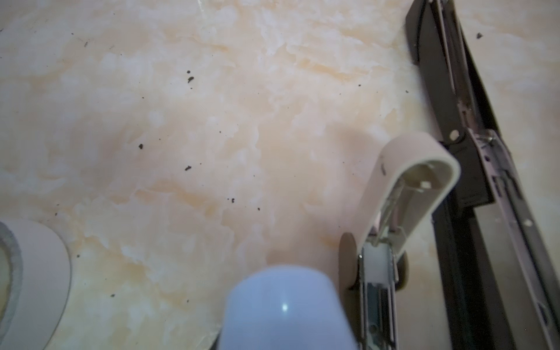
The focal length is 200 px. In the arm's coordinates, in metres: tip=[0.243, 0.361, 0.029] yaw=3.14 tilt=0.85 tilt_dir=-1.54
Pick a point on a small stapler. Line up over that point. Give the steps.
Small stapler: pixel (409, 181)
Spot straight below the gripper: (277, 282)
Gap right in the image ≈ 0.050 m
Gap up in the image ≈ 0.035 m
Image right, in the arm's axes = (cos(yaw), sin(yaw)) = (cos(3.14), sin(3.14)) = (-1.000, 0.002)
Image up, in the arm's axes = (-sin(yaw), cos(yaw)) = (-0.002, -1.000)
Move = gap right * image right + gap up * image up = 0.050 * (-1.000, 0.002) + 0.035 * (-0.002, -1.000) = (-0.050, -0.035) m
Target = tip + move = (0.243, 0.361) + (-0.050, -0.035) = (0.193, 0.326) m
Length of the move = sqrt((-0.050)^2 + (-0.035)^2) = 0.061 m
Lined up before moving (within 0.02 m)? 0.061 >= 0.02, so no
